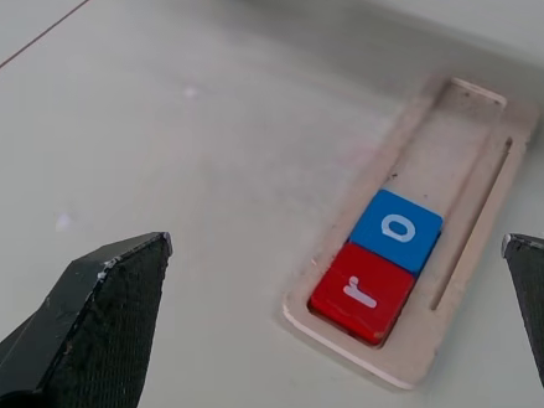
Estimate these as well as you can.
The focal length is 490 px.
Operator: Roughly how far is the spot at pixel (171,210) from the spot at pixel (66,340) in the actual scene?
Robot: 0.159 m
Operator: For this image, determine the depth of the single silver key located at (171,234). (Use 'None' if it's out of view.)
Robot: None
